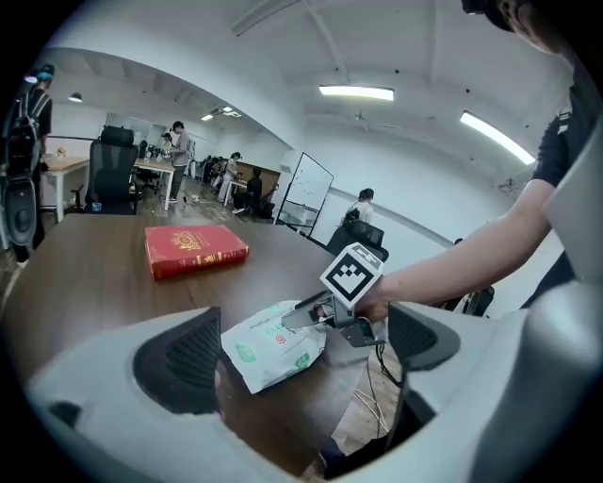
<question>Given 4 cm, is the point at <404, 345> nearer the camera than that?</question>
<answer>no</answer>
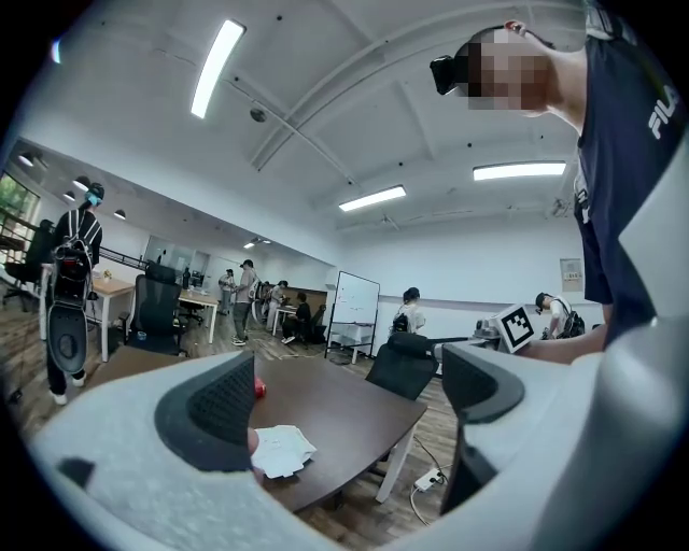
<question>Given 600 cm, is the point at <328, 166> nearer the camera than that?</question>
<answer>yes</answer>
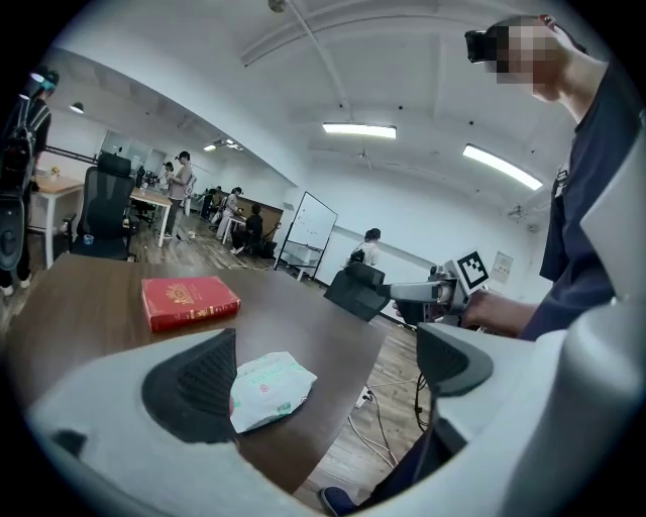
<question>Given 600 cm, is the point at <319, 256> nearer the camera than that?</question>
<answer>yes</answer>
